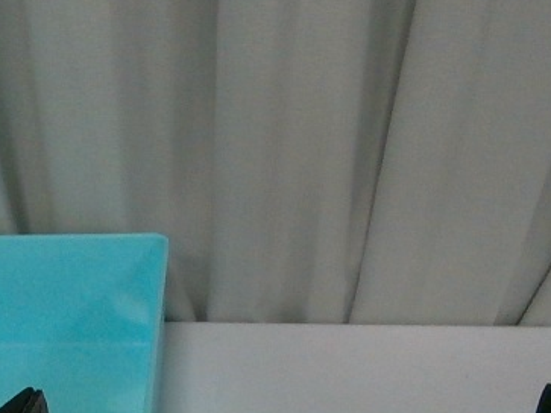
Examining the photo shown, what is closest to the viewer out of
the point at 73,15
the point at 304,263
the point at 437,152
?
the point at 73,15

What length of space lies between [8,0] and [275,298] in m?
0.31

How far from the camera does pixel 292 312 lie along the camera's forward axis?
1.785ft

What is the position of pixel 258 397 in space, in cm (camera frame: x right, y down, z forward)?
(-1.3, 14.8, 46.0)

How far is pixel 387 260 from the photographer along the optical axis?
51.4 cm

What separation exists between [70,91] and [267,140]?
0.471 feet

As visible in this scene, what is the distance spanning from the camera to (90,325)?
0.48 meters

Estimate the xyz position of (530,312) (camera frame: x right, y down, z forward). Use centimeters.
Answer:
(23.2, 9.7, 56.2)

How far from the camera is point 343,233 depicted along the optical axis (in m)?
0.50

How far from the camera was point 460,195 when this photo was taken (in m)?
0.48

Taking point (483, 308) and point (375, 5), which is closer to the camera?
point (375, 5)

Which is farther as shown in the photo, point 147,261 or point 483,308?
point 483,308

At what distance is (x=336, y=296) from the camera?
535 millimetres

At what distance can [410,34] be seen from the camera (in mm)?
421

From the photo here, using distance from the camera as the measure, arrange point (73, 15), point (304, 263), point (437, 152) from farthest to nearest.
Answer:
1. point (304, 263)
2. point (437, 152)
3. point (73, 15)

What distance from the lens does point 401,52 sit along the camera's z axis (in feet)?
1.46

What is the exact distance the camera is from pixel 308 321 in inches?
21.63

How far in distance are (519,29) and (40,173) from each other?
0.36m

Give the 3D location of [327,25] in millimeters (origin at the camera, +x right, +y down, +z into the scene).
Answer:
(33, -118, 414)

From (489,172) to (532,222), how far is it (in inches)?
2.85

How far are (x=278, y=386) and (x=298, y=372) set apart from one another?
0.075ft

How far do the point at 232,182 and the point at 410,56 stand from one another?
153 mm

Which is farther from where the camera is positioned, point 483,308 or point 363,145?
point 483,308
